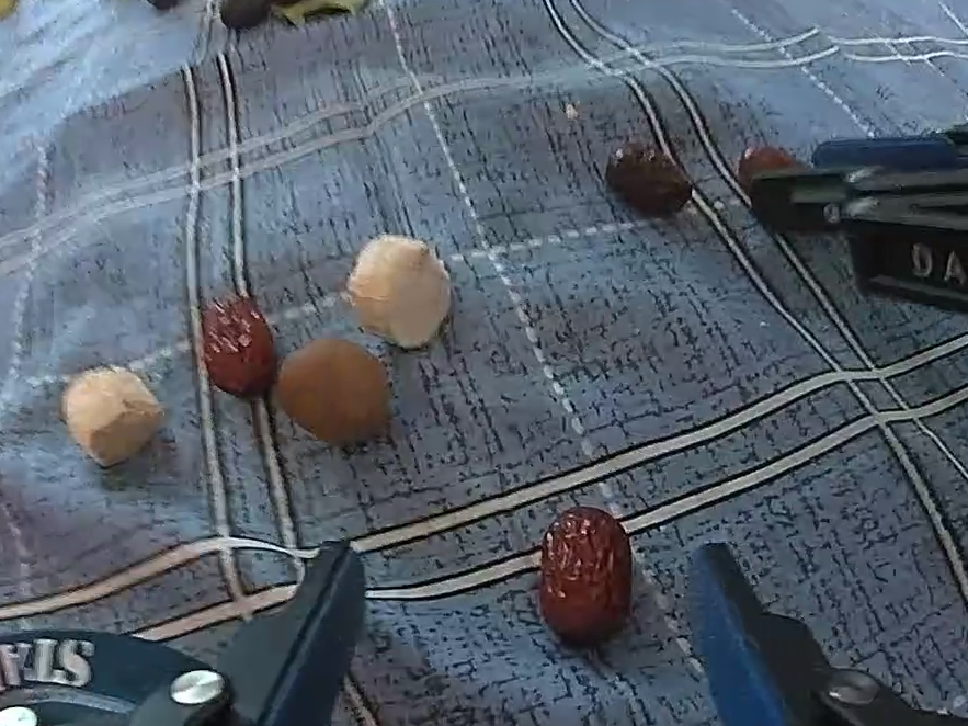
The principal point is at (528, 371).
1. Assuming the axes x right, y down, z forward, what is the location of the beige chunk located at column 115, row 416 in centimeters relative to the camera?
-9.8, 0.9, 14.1
